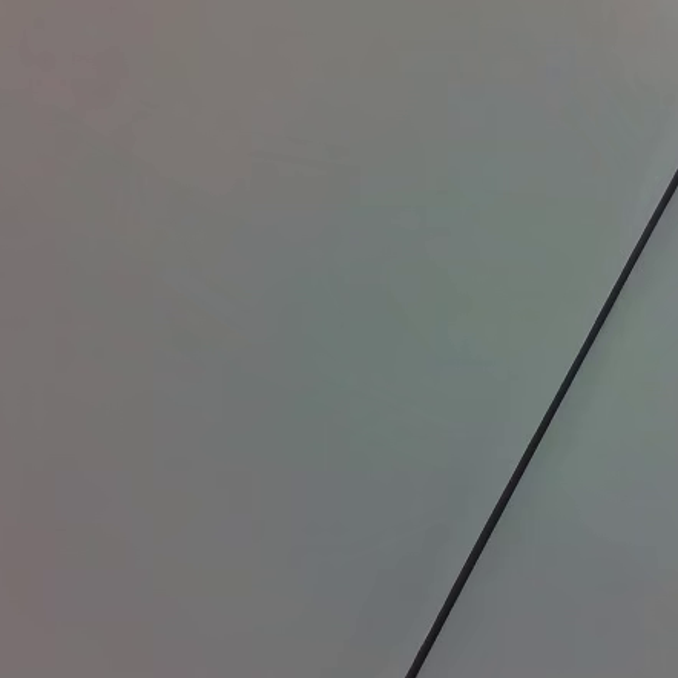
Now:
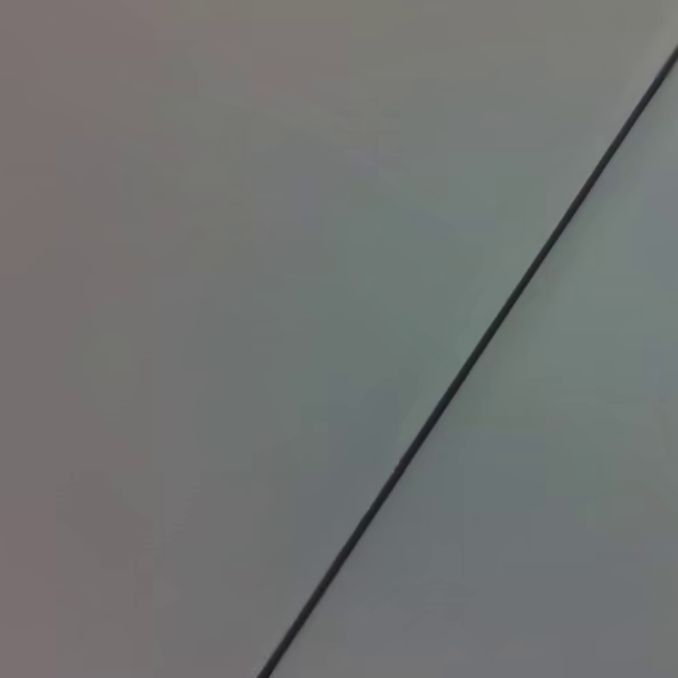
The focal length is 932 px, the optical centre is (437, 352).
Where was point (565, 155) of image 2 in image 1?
[587, 263]
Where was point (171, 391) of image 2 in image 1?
[218, 537]
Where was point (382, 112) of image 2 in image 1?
[406, 240]
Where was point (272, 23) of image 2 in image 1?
[294, 167]
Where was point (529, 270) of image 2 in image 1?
[563, 380]
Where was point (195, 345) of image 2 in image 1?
[239, 489]
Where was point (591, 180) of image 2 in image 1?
[615, 284]
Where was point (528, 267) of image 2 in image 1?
[561, 377]
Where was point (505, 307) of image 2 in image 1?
[542, 419]
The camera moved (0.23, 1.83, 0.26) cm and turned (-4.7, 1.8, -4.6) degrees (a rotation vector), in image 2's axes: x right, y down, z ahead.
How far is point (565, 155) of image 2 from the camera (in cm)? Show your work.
Match in image 1: (587, 263)
Lens distortion: small
With the camera's turn undone = (587, 263) rotated by (4.7, -1.8, 4.6) degrees = (568, 197)
Parallax in y = 197 - 155 = 42 px
Pixels from centre = 197 - 352 = -155 px
Depth = (focal length * move down - pixels from centre * move ahead) / parallax = (932 * 1.83 - (-155) * 0.26) / 42 = (1705.56 - (-40.3)) / 42 = 1745.86 / 42 = 41.6 cm
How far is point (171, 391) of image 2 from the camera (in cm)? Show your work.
Match in image 1: (218, 537)
Lens distortion: small
With the camera's turn undone = (218, 537) rotated by (4.7, -1.8, 4.6) degrees = (179, 441)
Parallax in y = 441 - 391 = 50 px
Pixels from centre = 441 - 352 = 89 px
Depth = (focal length * move down - pixels from centre * move ahead) / parallax = (932 * 1.83 - 89 * 0.26) / 50 = (1705.56 - 23.14) / 50 = 1682.42 / 50 = 33.6 cm
